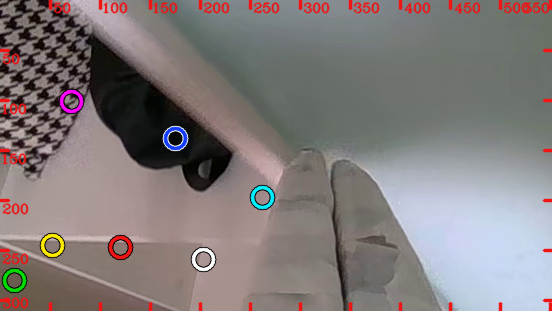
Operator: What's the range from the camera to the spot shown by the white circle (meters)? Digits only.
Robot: 1.098
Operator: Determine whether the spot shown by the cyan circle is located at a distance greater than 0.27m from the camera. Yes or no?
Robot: Yes.
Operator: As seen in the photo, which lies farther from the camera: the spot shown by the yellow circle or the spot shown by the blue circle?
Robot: spot shown by the yellow circle
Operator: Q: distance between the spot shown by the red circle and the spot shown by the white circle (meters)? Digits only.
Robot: 0.212
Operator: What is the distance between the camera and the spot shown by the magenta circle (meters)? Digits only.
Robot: 0.711
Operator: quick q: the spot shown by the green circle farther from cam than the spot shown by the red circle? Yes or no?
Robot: No.
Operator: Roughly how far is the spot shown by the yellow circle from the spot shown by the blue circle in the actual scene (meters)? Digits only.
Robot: 0.343
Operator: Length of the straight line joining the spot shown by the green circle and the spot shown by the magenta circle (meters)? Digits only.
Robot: 0.258
